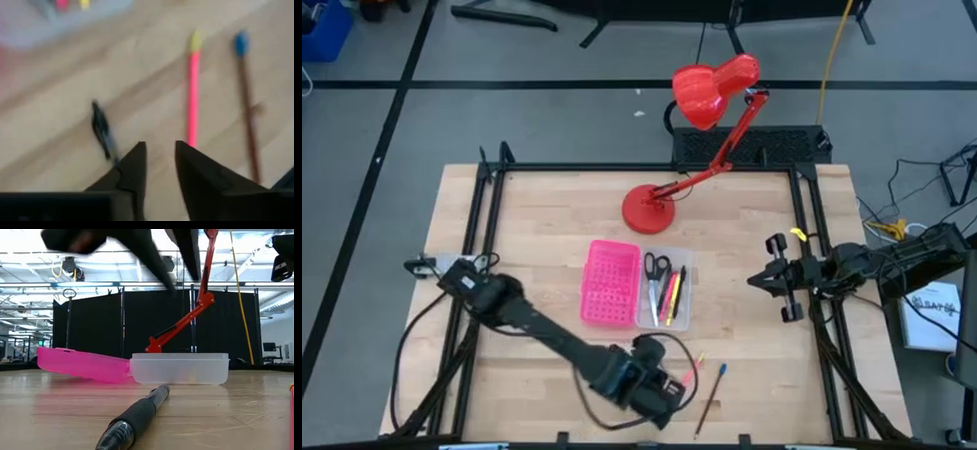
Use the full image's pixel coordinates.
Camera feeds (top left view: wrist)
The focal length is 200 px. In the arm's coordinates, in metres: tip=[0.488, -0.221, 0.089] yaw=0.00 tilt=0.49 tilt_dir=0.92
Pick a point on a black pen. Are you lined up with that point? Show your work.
Black pen: at (102, 130)
Spot straight below the gripper: (125, 136)
Error right in the image ≈ -0.022 m
Error up in the image ≈ 0.006 m
Image right, in the arm's axes = (cos(yaw), sin(yaw)) = (cos(0.00), sin(0.00)) = (1.000, 0.000)
Image up, in the arm's axes = (-sin(yaw), cos(yaw)) = (0.000, 1.000)
Move = error right · image right + error up · image up = -0.022 · (1.000, 0.000) + 0.006 · (0.000, 1.000) = (-0.022, 0.006) m
New position = tip + move = (0.488, -0.221) + (-0.022, 0.006) = (0.466, -0.215) m
Length of the move = √((-0.022)² + 0.006²) = 0.023 m
Lined up (within 0.02 m)? 0.023 ≥ 0.02, so no
